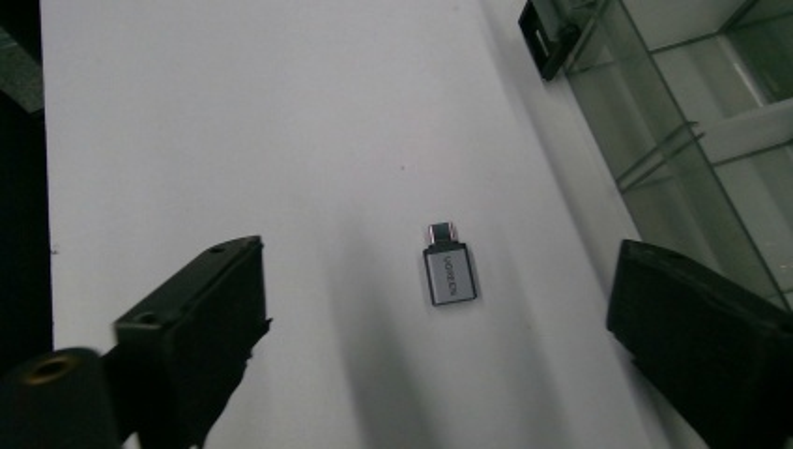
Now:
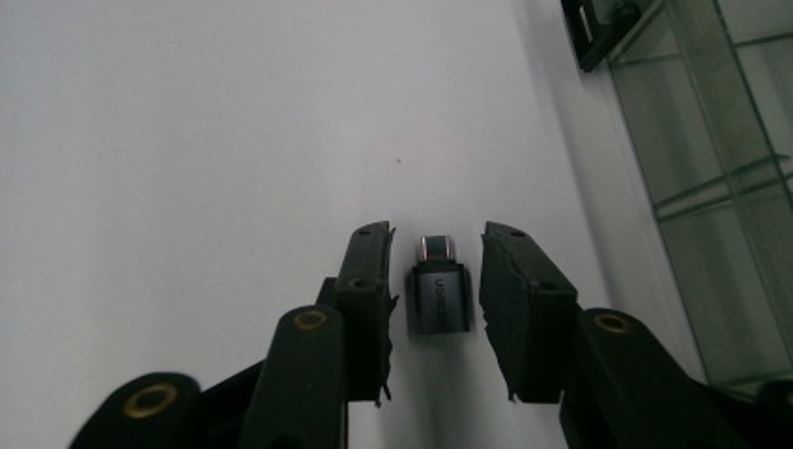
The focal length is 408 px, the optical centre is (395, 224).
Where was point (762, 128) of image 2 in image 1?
[675, 104]
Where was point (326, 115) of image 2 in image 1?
[339, 136]
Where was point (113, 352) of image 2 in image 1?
hidden
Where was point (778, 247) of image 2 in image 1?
[702, 191]
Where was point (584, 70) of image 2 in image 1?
[546, 79]
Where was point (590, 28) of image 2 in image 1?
[545, 46]
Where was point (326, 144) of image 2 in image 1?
[341, 160]
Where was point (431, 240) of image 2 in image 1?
[436, 227]
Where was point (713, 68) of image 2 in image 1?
[637, 65]
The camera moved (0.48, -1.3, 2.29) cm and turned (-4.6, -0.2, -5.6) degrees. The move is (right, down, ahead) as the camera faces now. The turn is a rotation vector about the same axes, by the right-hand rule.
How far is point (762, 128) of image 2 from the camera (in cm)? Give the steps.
In image 1: (675, 104)
Lens distortion: small
With the camera's turn undone = (675, 104) rotated by (4.6, 0.2, 5.6) degrees = (696, 96)
Parallax in x = 696 - 762 = -66 px
Pixels from centre = 696 - 395 = 301 px
Depth = (focal length * move right - pixels from centre * move ahead) / parallax = (408 * 0.48 - 301 * 2.29) / (-66) = (195.84 - 689.29) / (-66) = -493.45 / (-66) = 7.5 cm
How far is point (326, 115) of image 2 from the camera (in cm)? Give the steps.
In image 1: (339, 136)
Lens distortion: small
With the camera's turn undone = (339, 136) rotated by (4.6, 0.2, 5.6) degrees = (350, 96)
Parallax in x = 350 - 326 = 24 px
Pixels from centre = 350 - 395 = -45 px
Depth = (focal length * move right - pixels from centre * move ahead) / parallax = (408 * 0.48 - (-45) * 2.29) / 24 = (195.84 - (-103.05)) / 24 = 298.89 / 24 = 12.5 cm
